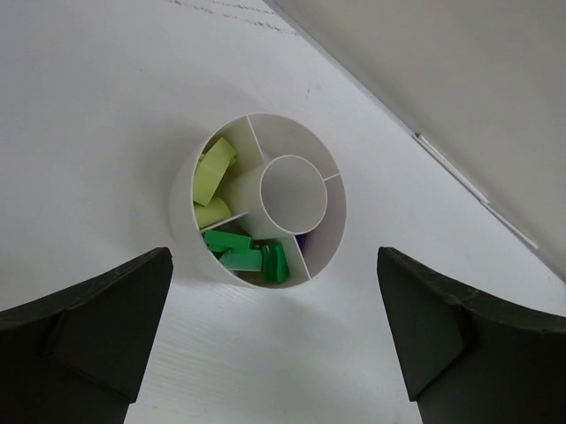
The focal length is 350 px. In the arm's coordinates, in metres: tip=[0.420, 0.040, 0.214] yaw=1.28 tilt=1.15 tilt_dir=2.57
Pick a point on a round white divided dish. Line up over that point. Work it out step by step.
Round white divided dish: at (281, 189)
Where the gripper would land: (162, 268)
Offset right in the image ≈ 0.083 m
Offset up in the image ≈ 0.069 m
Image right, in the arm's axes = (cos(yaw), sin(yaw)) = (cos(1.28), sin(1.28)) = (0.287, 0.958)
Image up, in the arm's axes = (-sin(yaw), cos(yaw)) = (-0.958, 0.287)
Move = offset right * image right + offset up * image up = 0.083 * (0.287, 0.958) + 0.069 * (-0.958, 0.287) = (-0.042, 0.099) m
Goal = tip + move = (0.420, 0.040) + (-0.042, 0.099) = (0.378, 0.139) m
Distance to move = sqrt((-0.042)^2 + 0.099^2) = 0.108 m
Lined up already (within 0.02 m)? 0.108 >= 0.02, so no
